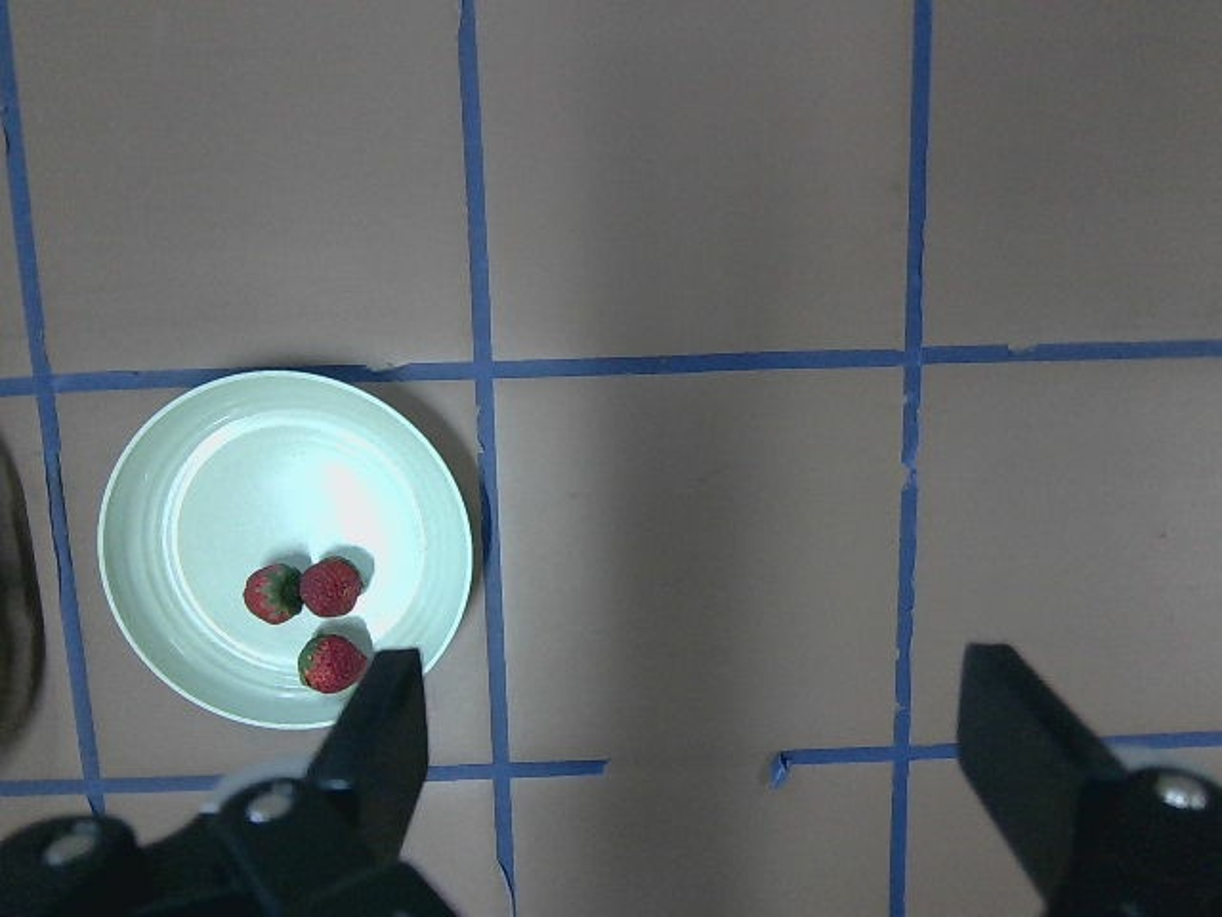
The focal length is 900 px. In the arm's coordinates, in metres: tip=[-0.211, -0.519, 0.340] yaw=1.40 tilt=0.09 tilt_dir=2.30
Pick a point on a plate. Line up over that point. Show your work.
Plate: pixel (260, 469)
Where the gripper would land: (629, 440)
Offset right in the image: about -0.200 m
Offset up in the image: about -0.011 m
Image right, in the arm's axes = (cos(yaw), sin(yaw)) = (cos(1.40), sin(1.40)) = (0.170, 0.985)
Image up, in the arm's axes = (-sin(yaw), cos(yaw)) = (-0.985, 0.170)
Move = offset right * image right + offset up * image up = -0.200 * (0.170, 0.985) + (-0.011) * (-0.985, 0.170) = (-0.023, -0.199) m
Target = tip + move = (-0.211, -0.519) + (-0.023, -0.199) = (-0.234, -0.718) m
Distance to move = sqrt((-0.023)^2 + (-0.199)^2) = 0.200 m
Lined up to begin with (within 0.02 m)? 0.200 >= 0.02, so no
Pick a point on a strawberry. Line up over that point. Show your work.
Strawberry: pixel (329, 663)
Where the gripper would land: (629, 440)
Offset right in the image: about -0.162 m
Offset up in the image: about -0.112 m
Image right, in the arm's axes = (cos(yaw), sin(yaw)) = (cos(1.40), sin(1.40)) = (0.170, 0.985)
Image up, in the arm's axes = (-sin(yaw), cos(yaw)) = (-0.985, 0.170)
Move = offset right * image right + offset up * image up = -0.162 * (0.170, 0.985) + (-0.112) * (-0.985, 0.170) = (0.083, -0.179) m
Target = tip + move = (-0.211, -0.519) + (0.083, -0.179) = (-0.128, -0.698) m
Distance to move = sqrt(0.083^2 + (-0.179)^2) = 0.197 m
Lined up to begin with (within 0.02 m)? 0.197 >= 0.02, so no
